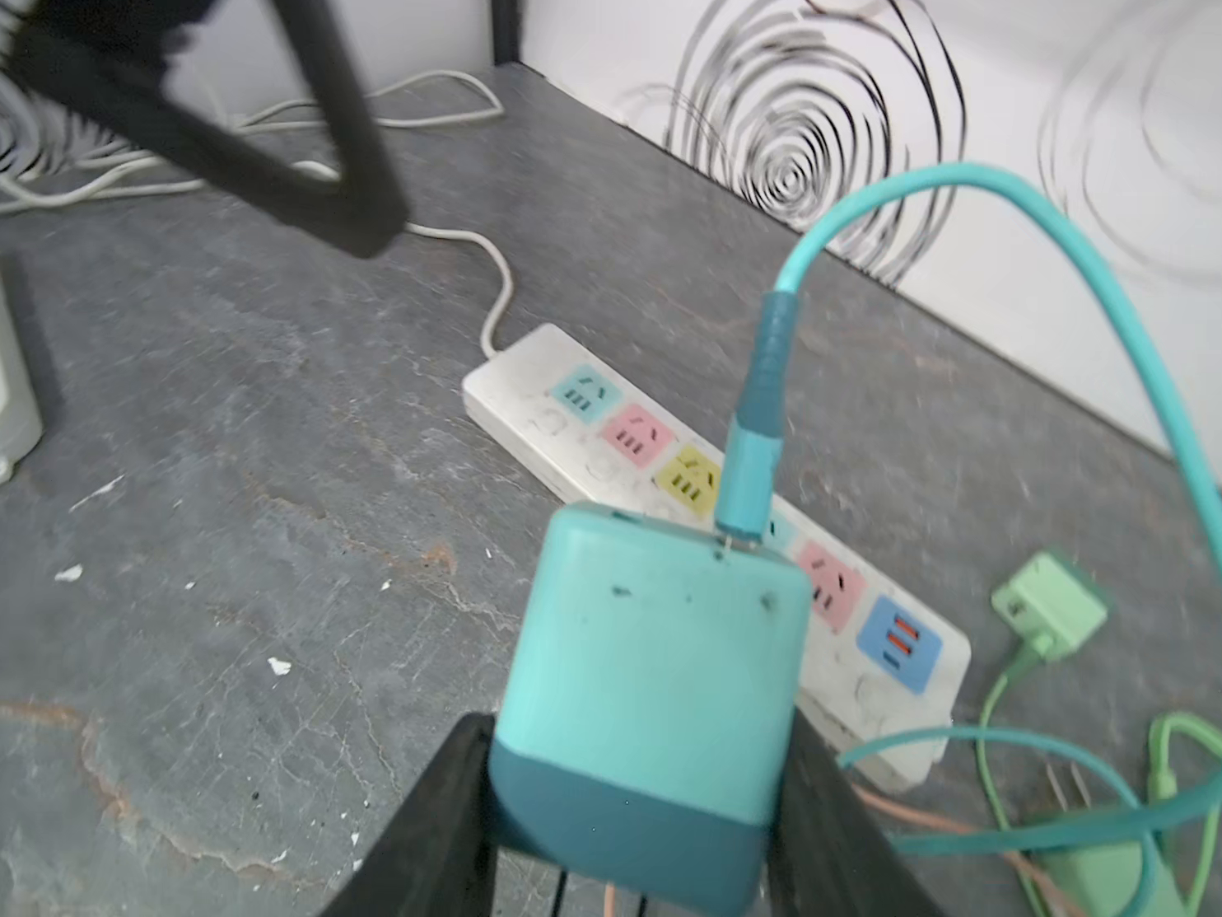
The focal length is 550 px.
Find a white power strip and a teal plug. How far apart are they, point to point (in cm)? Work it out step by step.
White power strip: at (578, 424), depth: about 32.7 cm
Teal plug: at (655, 671), depth: about 7.7 cm
Gap in the image plane: about 4.4 cm
Depth gap = 32.7 - 7.7 = 25.0 cm
Straight-line distance = sqrt(gap in the image plane^2 + depth gap^2) = sqrt(4.4^2 + 25.0^2) = 25.4 cm
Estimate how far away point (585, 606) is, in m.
0.079
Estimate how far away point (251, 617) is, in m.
0.269
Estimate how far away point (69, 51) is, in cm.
10.4
